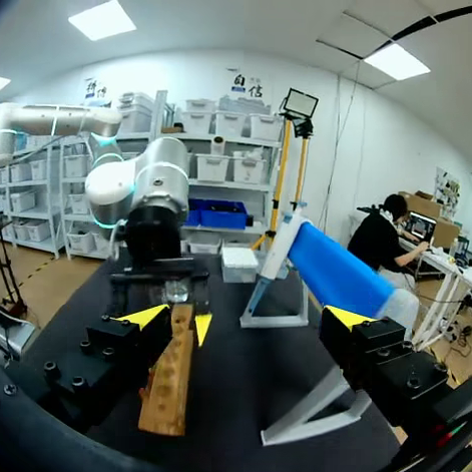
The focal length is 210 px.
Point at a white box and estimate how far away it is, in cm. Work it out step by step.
Location: (210, 165)
Endpoints: (198, 167), (227, 169)
Size in the image = √((227 - 198)² + (169 - 167)²) = 29 px
True size ≈ 25.1 cm
Distance = focal length · true size / size in the image = 210 · 25.1 / 29 = 181.8 cm
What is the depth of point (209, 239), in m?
2.238
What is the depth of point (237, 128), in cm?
174.2
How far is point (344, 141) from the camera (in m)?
2.355
